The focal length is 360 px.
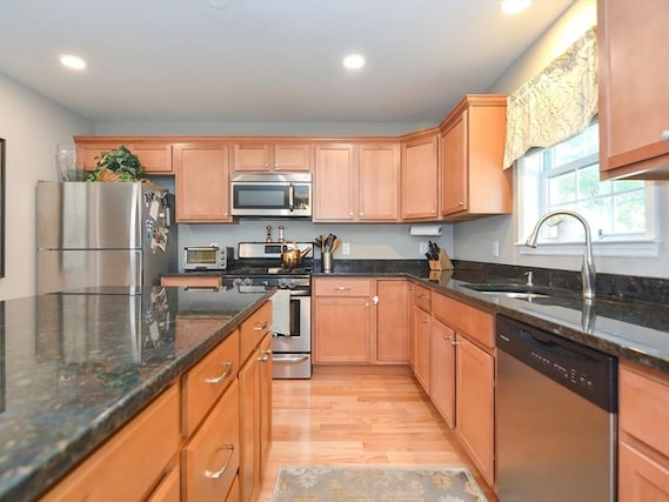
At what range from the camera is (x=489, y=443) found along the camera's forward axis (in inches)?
60.2

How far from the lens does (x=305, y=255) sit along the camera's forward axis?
360 cm

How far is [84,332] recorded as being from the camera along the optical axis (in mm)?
824

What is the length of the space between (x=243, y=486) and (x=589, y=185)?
7.05 feet

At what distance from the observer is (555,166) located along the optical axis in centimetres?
219

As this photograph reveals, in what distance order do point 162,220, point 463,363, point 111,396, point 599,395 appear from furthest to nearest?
1. point 162,220
2. point 463,363
3. point 599,395
4. point 111,396

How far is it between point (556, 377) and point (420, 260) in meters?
2.74

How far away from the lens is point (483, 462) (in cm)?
157

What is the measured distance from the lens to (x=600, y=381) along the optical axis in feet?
2.97

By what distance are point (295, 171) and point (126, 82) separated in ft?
5.04

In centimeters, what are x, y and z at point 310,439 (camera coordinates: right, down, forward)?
(-14, 112, 212)

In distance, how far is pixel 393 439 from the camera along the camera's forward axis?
2.12 meters

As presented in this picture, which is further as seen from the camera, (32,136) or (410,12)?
(32,136)

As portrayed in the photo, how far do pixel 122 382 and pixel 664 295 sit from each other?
5.83ft

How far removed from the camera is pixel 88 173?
3.39 meters

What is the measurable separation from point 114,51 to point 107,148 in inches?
51.0

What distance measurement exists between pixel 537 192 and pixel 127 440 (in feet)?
8.29

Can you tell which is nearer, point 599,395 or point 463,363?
point 599,395

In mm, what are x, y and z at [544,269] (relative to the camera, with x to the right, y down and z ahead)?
(1226, 109, 2097)

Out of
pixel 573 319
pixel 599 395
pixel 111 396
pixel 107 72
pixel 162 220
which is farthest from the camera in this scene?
pixel 162 220

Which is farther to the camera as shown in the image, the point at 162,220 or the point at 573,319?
the point at 162,220

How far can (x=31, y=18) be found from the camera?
6.68 feet

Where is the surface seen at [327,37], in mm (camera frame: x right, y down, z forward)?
(-45, -1339, 2230)
